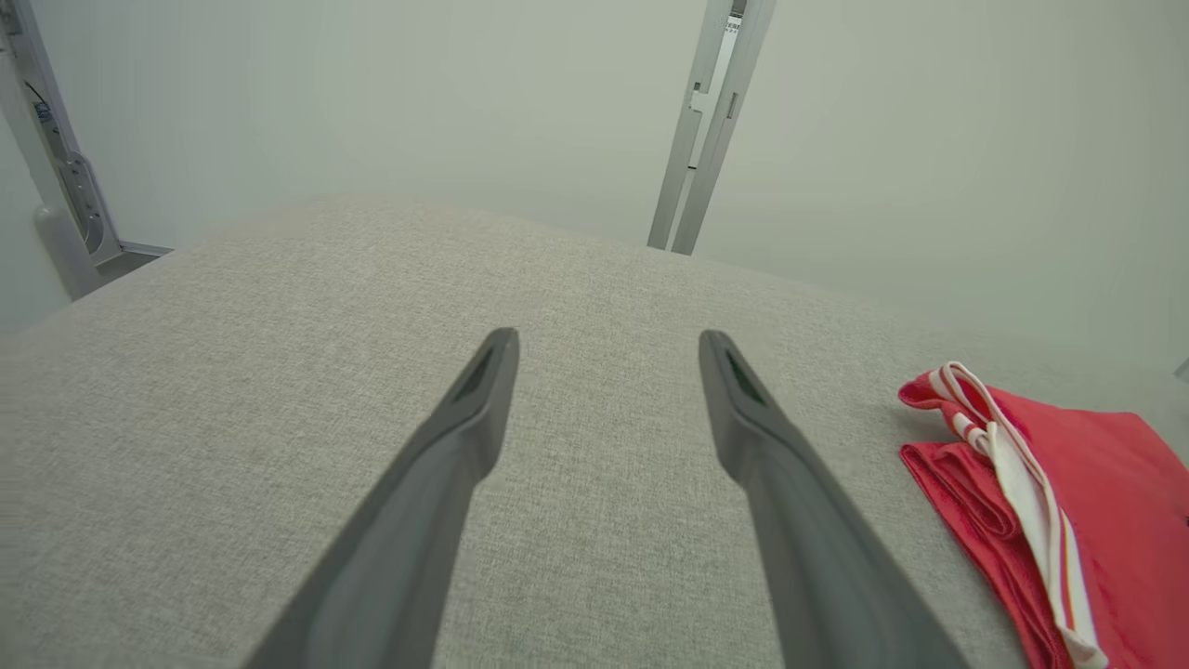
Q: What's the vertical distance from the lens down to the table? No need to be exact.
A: About 19 cm
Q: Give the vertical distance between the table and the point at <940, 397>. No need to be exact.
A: About 3 cm
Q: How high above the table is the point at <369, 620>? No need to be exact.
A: About 13 cm
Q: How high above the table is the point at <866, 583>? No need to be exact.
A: About 14 cm
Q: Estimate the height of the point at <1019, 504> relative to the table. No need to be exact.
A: About 3 cm
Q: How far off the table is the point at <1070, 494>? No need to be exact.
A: About 3 cm
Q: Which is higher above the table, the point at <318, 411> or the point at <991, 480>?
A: The point at <991, 480>
